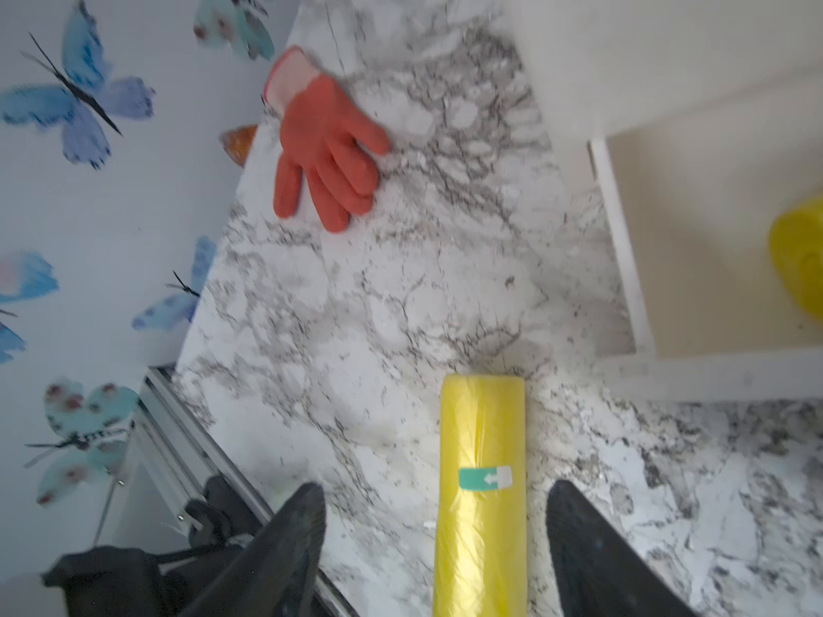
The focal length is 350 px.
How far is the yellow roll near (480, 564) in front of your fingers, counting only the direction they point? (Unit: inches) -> 1.5 in
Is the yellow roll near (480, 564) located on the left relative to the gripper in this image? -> No
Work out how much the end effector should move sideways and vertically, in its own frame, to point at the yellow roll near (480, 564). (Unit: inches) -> 1.0 in to the right; 3.8 in down
